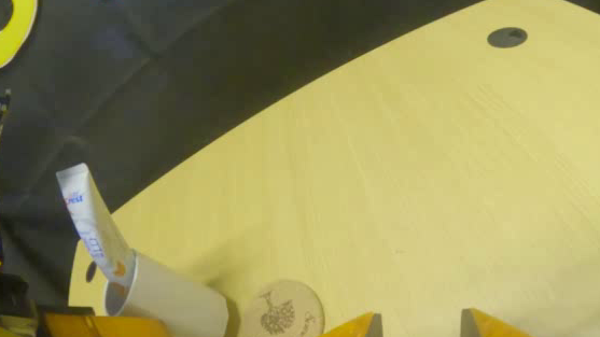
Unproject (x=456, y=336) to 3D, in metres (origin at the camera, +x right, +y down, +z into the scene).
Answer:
(0.098, 0.136, 0.196)

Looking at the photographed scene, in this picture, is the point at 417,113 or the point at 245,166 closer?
the point at 417,113

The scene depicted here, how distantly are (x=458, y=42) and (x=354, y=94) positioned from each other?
0.175 m

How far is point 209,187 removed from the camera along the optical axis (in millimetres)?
528

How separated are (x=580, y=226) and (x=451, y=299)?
11.5 centimetres

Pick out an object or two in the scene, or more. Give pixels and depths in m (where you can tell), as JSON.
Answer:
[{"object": "coaster", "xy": [279, 319], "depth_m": 0.294}, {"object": "cup", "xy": [180, 307], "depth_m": 0.267}, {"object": "toothpaste tube", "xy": [87, 223]}]

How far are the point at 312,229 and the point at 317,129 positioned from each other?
0.177m

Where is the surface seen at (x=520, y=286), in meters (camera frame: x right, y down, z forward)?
(0.145, 0.097, 0.189)

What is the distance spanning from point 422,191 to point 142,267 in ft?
0.854

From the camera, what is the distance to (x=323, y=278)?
300 millimetres

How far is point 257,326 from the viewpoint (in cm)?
30.2

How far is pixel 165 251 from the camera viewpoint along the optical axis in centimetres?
49.0

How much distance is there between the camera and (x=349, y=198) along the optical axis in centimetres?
34.5

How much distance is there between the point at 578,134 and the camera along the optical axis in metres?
0.228

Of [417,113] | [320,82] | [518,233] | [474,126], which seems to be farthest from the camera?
[320,82]

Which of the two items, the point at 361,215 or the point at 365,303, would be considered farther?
the point at 361,215

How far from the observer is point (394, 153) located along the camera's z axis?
0.351 m

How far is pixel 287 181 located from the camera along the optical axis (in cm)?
42.6
